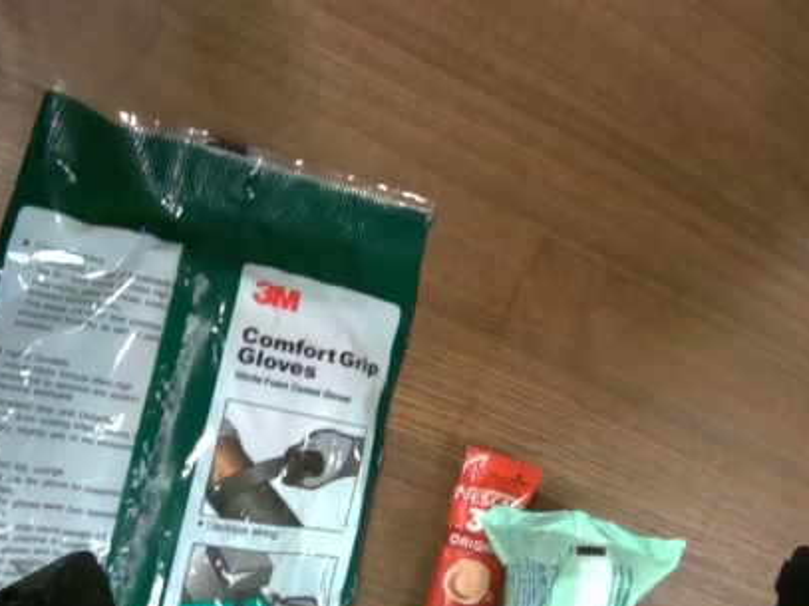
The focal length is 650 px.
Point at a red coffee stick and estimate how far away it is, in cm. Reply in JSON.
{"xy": [497, 477], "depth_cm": 25.2}
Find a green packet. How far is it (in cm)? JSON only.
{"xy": [193, 316], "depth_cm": 21.2}
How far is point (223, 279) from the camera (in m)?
0.22
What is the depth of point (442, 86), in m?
0.26
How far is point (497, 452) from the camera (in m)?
0.26
